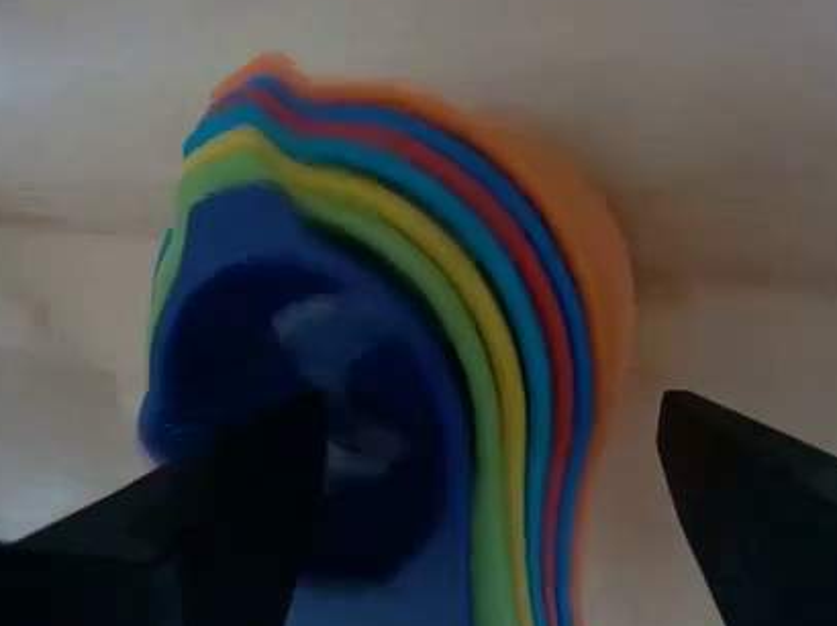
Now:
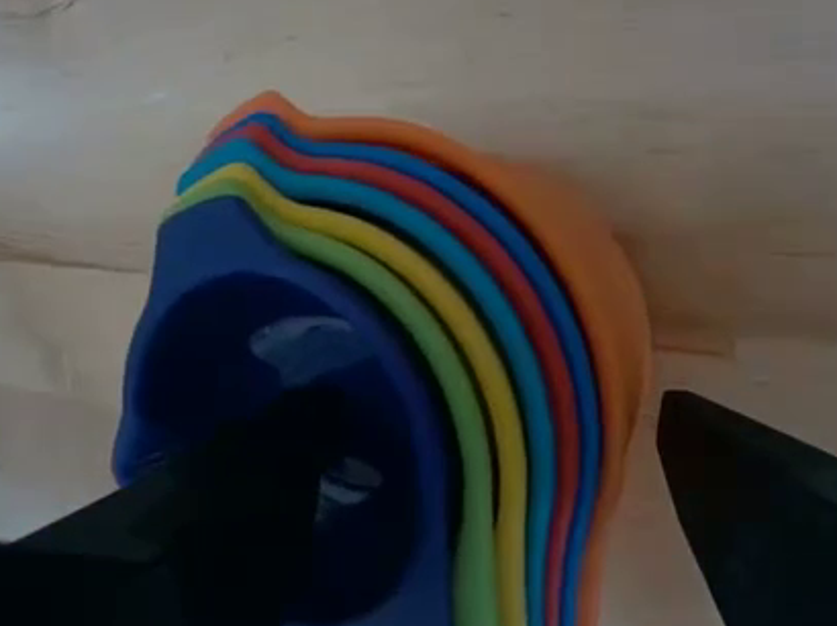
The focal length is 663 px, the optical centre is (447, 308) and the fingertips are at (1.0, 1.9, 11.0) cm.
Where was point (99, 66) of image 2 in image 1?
[80, 26]
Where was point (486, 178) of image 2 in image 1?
[490, 145]
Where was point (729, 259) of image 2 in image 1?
[702, 212]
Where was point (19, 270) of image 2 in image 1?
[1, 232]
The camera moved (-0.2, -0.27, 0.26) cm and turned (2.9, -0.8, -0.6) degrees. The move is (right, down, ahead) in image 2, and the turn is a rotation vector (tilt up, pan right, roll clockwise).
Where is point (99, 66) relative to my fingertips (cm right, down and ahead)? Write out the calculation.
In image 1: (80, 26)
Lens distortion: small
With the camera's turn undone = (80, 26) rotated by (-2.9, 0.8, 0.6) degrees = (102, 63)
Disparity in x = 102 - 99 = 3 px, too small to triangulate
Depth ≈ 18.4 cm
Right of the camera ≈ -9.8 cm
Down from the camera ≈ -6.8 cm
From the fingertips = (right, down, depth) - fingertips = (-9.8, -6.8, 18.4) - (1.0, 1.9, 11.0) = (-10.8, -8.7, 7.4) cm
Would closing now pinch that exact spot? no
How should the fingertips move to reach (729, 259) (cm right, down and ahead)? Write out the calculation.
In image 1: (702, 212)
Lens distortion: small, but the parallax is too slight for a reliable depth
Depth ≈ 12.2 cm
Right of the camera = (x - centre x) × depth / focal length = (729 - 447) × 12.2 / 663 = 5.2 cm
Down from the camera = (y - centre y) × depth / focal length = (259 - 308) × 12.2 / 663 = -0.9 cm
From the fingertips = (right, down, depth) - fingertips = (5.2, -0.9, 12.2) - (1.0, 1.9, 11.0) = (4.2, -2.8, 1.2) cm
Would closing now pinch that exact spot? no
